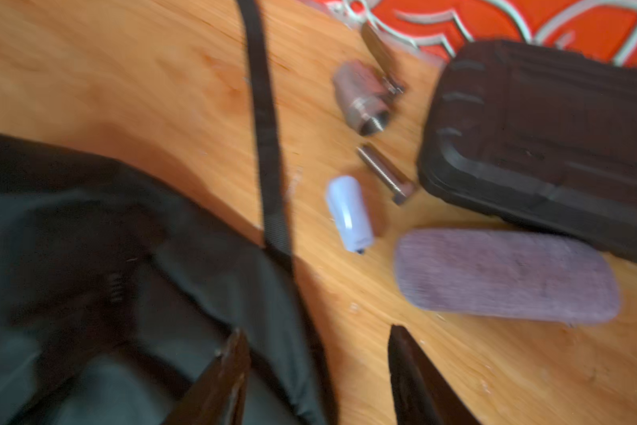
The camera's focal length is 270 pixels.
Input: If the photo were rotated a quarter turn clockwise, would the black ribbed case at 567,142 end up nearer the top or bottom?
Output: bottom
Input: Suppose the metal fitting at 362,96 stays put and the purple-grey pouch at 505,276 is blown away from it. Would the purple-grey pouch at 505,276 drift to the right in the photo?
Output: yes
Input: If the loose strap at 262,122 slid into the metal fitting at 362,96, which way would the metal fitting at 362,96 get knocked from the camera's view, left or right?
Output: right
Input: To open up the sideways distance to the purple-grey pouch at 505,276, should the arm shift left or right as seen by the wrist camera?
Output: left
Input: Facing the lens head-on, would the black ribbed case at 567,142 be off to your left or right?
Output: left
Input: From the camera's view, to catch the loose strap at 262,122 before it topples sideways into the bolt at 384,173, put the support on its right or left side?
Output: right
